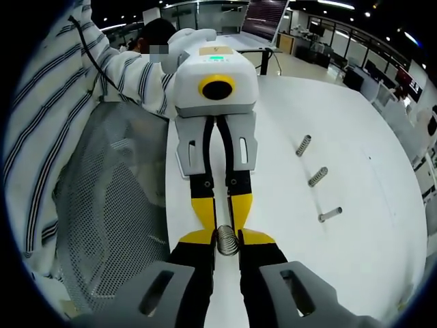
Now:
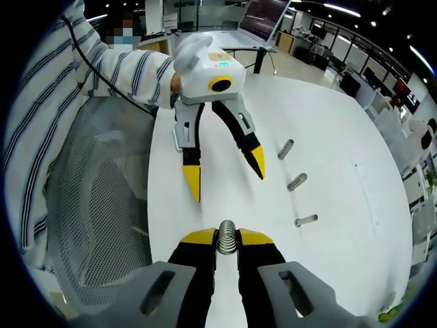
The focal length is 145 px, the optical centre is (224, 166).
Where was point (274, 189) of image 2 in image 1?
[295, 186]
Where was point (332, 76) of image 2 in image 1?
[334, 73]
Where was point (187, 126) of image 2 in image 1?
moved
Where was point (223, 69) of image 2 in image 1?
moved
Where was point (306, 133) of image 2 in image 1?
[320, 129]
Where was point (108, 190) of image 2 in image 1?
[122, 196]
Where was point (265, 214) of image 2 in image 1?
[288, 212]
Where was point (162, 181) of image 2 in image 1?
[179, 185]
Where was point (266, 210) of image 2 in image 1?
[290, 208]
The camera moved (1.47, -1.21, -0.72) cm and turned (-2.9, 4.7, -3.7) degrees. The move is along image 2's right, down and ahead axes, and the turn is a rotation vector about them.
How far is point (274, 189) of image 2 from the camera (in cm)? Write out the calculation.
In image 1: (295, 186)
Lens distortion: too large to triangulate
Depth ≈ 27.4 cm
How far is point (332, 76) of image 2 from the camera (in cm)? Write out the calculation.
In image 1: (334, 73)
Lens distortion: too large to triangulate
Depth ≈ 290.8 cm
